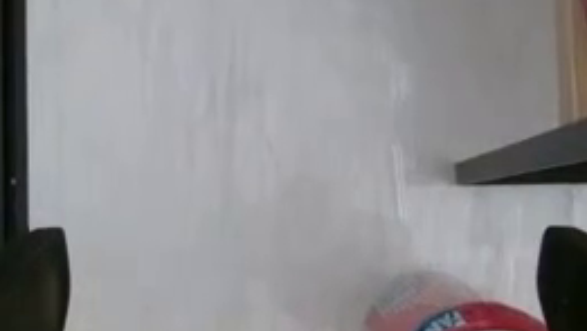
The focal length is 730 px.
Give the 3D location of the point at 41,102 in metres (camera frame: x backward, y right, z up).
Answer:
(-0.361, -0.128, 0.032)

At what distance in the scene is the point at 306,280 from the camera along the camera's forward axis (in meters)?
0.353

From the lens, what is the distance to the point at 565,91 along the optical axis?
215 millimetres

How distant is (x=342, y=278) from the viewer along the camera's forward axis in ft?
1.157

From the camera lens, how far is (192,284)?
35.3 cm

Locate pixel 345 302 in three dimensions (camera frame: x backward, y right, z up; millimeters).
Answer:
(-352, 24, -65)

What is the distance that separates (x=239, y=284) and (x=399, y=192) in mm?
89

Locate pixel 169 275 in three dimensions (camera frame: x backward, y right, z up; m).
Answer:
(-0.354, -0.061, -0.054)

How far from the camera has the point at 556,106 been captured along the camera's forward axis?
35.7 centimetres

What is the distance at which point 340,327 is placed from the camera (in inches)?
13.82

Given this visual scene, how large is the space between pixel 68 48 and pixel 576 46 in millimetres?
249

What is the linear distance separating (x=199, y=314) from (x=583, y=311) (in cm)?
27.3

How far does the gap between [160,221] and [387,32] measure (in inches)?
5.72

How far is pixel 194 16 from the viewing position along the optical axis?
36.3 centimetres

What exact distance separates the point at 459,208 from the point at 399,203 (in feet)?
0.094

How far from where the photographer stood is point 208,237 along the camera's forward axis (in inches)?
13.97

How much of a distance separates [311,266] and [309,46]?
0.108m

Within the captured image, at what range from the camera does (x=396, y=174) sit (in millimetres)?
356
